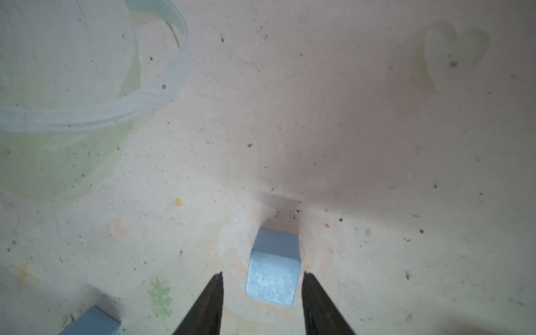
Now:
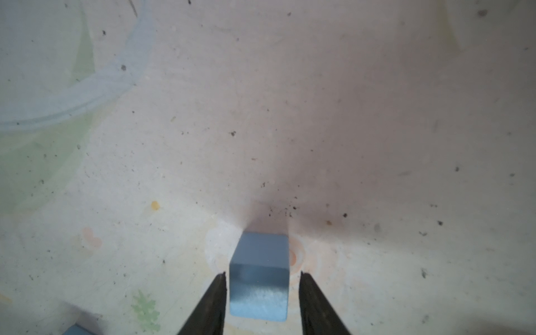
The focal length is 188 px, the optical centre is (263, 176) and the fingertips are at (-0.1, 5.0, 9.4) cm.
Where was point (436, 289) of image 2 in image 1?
[418, 290]
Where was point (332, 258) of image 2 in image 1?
[328, 257]
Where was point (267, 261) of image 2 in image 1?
[280, 252]
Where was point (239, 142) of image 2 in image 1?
[254, 153]
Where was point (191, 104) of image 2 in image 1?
[217, 119]
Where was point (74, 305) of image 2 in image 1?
[96, 288]
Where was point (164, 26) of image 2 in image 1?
[201, 57]
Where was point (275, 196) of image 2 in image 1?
[282, 200]
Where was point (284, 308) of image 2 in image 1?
[292, 295]
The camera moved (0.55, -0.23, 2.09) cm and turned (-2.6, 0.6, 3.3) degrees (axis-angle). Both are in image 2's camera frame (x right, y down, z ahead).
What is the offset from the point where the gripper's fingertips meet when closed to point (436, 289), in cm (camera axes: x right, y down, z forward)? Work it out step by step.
Match in image 1: (418, 290)
Lens distortion: small
Corrected for the turn = (418, 290) rotated by (2.6, -0.6, -3.3) degrees = (417, 269)
Shift in y = 269 - 289 = -20 px
Pixels from centre = 269 - 176 = 93 px
Depth = (focal length * move down - pixels from centre * move ahead) / shift = (188 * (-0.23) - 93 * 2.09) / (-20) = (-43.24 - 194.37) / (-20) = -237.61 / (-20) = 11.9 cm
Right of the camera ≈ 11.0 cm
Down from the camera ≈ 6.7 cm
From the fingertips = (right, down, depth) - fingertips = (11.0, 6.7, 11.9) - (-0.1, 5.0, 9.4) = (11.1, 1.7, 2.5) cm
Between the fingers? no
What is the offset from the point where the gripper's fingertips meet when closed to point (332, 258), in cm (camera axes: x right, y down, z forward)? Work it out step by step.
Match in image 1: (328, 257)
Lens distortion: small
Corrected for the turn = (328, 257) rotated by (2.6, -0.6, -3.3) degrees = (329, 243)
Shift in y = 243 - 258 = -15 px
Pixels from centre = 243 - 176 = 67 px
Depth = (focal length * move down - pixels from centre * move ahead) / shift = (188 * (-0.23) - 67 * 2.09) / (-15) = (-43.24 - 140.03) / (-15) = -183.27 / (-15) = 12.2 cm
Right of the camera ≈ 4.5 cm
Down from the camera ≈ 5.0 cm
From the fingertips = (right, down, depth) - fingertips = (4.5, 5.0, 12.2) - (-0.1, 5.0, 9.4) = (4.6, 0.0, 2.8) cm
Between the fingers? no
